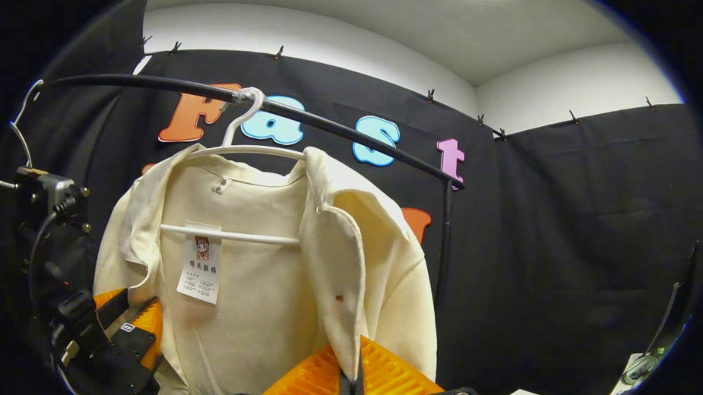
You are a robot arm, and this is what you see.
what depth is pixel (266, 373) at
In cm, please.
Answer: 16.9 cm
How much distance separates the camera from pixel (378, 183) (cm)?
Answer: 94.8 cm
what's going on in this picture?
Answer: a cream-coloured garment hangs on a white hanger from a black rail, with orange grippers at it and black curtains with colourful letters behind.
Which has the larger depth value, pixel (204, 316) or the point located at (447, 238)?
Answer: the point located at (447, 238)
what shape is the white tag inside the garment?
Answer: a tall, narrow rectangle
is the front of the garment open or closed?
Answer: the front is open, so you can see the inside and the tag.
